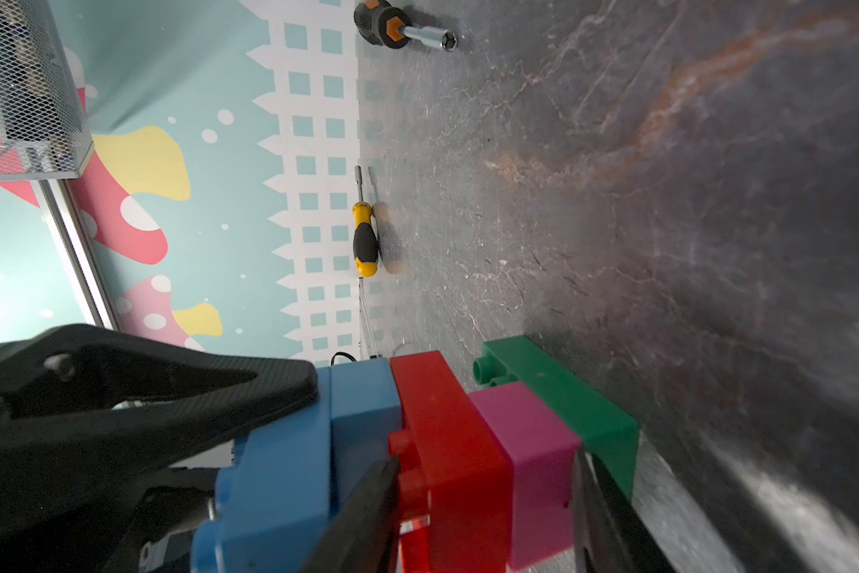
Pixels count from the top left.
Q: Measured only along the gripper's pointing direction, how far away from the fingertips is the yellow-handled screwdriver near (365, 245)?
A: 40.3 centimetres
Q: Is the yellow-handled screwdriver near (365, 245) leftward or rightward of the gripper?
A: left
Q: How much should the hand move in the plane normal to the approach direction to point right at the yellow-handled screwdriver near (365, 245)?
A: 15.6 centimetres to the left / 10.3 centimetres down
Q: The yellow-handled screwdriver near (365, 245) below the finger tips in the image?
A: no
